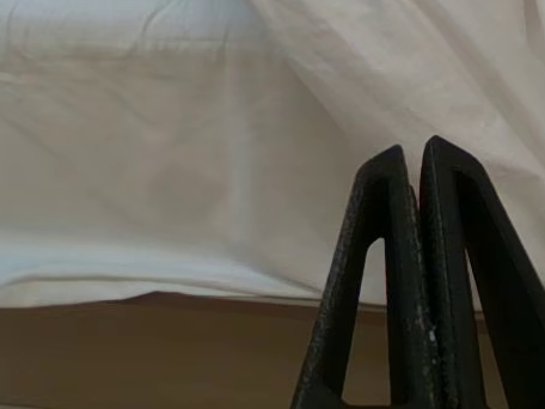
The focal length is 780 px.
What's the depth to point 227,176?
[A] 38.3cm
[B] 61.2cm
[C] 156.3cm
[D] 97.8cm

B

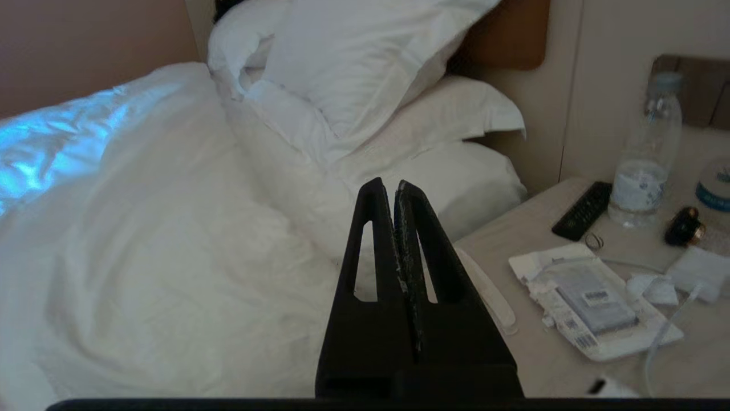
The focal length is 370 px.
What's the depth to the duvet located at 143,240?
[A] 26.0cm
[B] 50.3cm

B

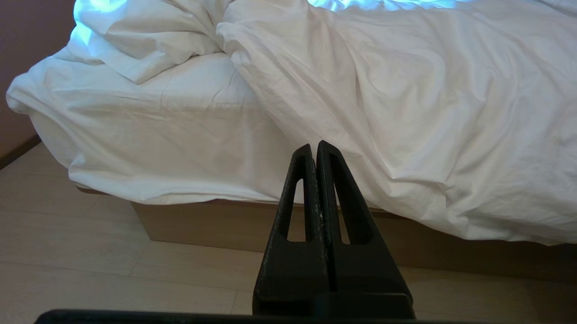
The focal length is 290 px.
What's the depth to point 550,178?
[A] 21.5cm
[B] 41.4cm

B

